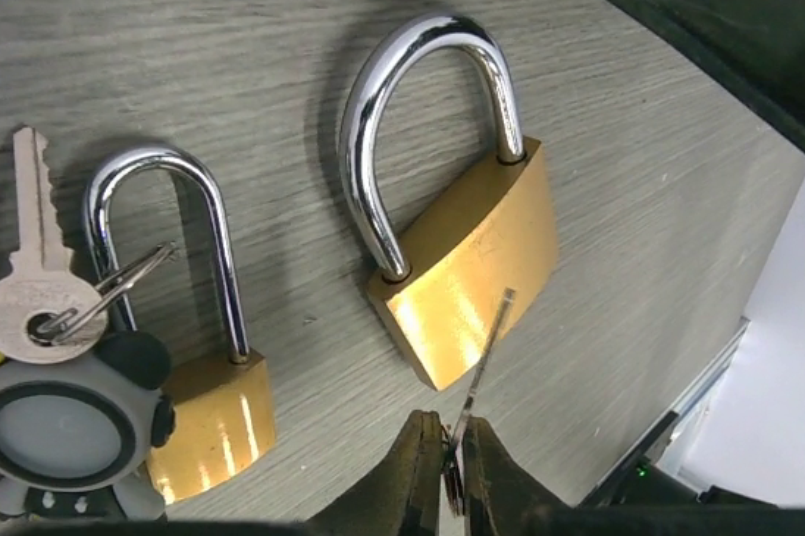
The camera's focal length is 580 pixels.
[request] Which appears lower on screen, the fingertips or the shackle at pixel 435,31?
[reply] the fingertips
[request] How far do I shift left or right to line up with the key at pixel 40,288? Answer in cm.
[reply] left: 5.9
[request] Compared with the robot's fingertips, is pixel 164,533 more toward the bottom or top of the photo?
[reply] bottom
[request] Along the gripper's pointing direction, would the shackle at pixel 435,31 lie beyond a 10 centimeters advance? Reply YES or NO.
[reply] NO
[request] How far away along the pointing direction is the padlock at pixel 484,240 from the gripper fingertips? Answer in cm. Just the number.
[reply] 4.4
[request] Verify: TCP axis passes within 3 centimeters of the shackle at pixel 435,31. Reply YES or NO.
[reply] NO
